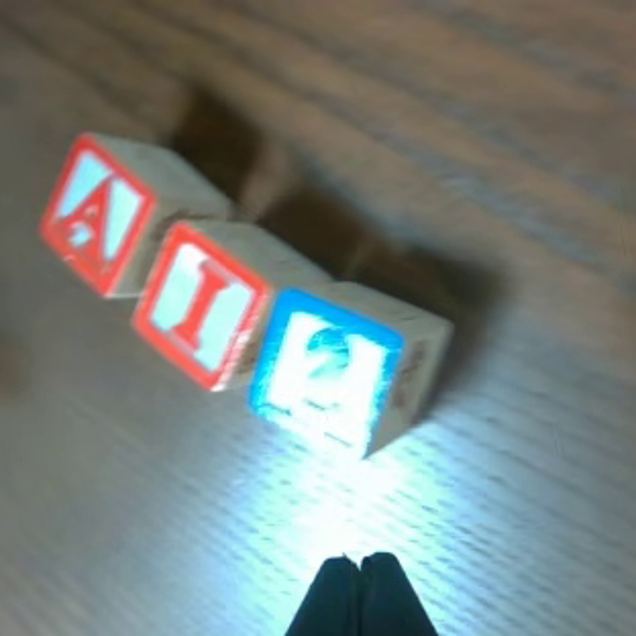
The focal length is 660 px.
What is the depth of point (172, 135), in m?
0.184
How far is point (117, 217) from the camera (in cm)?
15.8
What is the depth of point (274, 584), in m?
0.189
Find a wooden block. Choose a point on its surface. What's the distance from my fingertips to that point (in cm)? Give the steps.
Where the fingertips would meet: at (349, 606), depth ≈ 9.5 cm
Wooden block: at (353, 345), depth ≈ 13.2 cm
Forward = object depth - fingertip depth = 13.2 - 9.5 = 3.7 cm
Right of the fingertips ≈ 0.1 cm
Down from the fingertips ≈ -3.8 cm
Straight-line distance = sqrt(forward^2 + right^2 + down^2) = sqrt(3.7^2 + 0.1^2 + (-3.8)^2) = 5.3 cm
